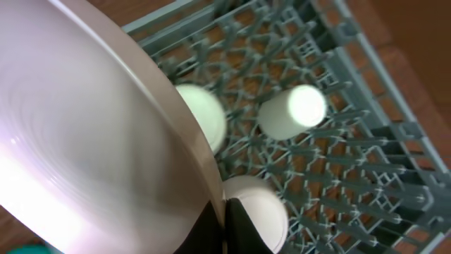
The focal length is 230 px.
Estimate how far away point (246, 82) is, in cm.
39.9
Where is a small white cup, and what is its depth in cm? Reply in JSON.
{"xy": [291, 109], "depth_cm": 29.4}
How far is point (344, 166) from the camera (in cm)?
41.1
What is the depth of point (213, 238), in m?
0.063
